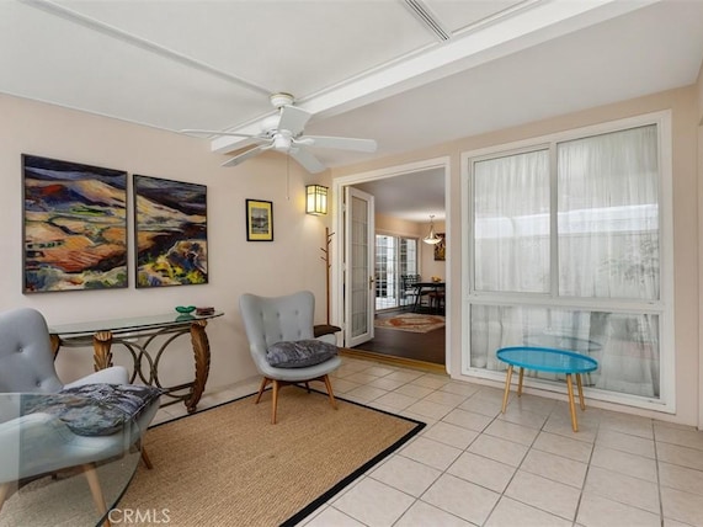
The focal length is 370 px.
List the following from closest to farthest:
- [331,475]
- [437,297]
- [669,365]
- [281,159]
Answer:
[331,475] < [669,365] < [281,159] < [437,297]

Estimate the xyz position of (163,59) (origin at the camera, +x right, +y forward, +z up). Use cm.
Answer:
(-116, 224, 125)

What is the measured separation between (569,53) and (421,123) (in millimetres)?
1324

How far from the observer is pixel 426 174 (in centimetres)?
519

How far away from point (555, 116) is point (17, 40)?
12.8ft

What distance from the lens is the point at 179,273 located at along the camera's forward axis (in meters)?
3.43

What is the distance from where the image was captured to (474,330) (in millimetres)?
3847

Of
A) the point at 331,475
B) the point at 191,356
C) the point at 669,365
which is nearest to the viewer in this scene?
the point at 331,475

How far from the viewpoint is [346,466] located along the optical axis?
2271 millimetres

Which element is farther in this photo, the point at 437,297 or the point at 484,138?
the point at 437,297

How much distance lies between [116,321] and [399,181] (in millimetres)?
4156

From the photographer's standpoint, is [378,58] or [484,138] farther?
[484,138]

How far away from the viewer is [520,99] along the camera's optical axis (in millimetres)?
2924

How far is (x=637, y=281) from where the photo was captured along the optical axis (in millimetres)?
3015

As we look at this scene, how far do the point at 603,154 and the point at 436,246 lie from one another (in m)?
7.55

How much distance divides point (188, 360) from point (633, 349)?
3884 millimetres

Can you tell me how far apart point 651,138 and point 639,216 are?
610mm

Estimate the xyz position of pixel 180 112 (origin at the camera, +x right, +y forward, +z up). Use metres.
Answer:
(-1.42, 3.03, 1.25)

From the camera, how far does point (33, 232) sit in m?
2.60

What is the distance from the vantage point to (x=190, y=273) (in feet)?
11.5

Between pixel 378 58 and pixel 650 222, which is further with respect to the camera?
pixel 650 222

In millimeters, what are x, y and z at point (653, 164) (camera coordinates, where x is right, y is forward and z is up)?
(2378, 2950, 782)

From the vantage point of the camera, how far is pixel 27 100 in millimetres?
2614
